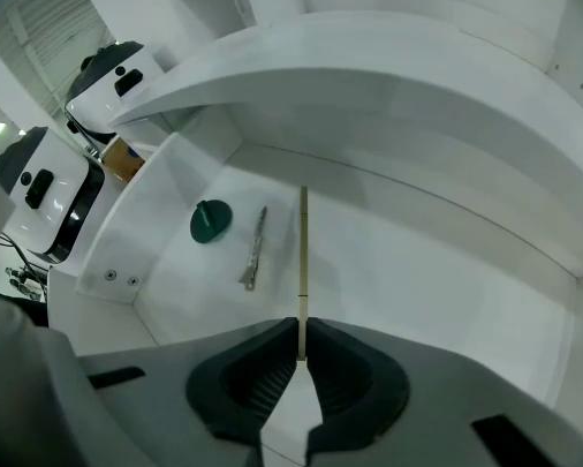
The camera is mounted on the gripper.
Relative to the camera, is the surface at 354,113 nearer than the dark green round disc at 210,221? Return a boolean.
True
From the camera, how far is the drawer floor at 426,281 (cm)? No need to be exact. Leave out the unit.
12
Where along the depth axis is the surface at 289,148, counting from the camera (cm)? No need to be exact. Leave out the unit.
21
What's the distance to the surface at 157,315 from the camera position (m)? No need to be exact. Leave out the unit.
0.17
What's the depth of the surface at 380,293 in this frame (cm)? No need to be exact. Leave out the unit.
13
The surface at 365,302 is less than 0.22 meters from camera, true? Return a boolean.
True
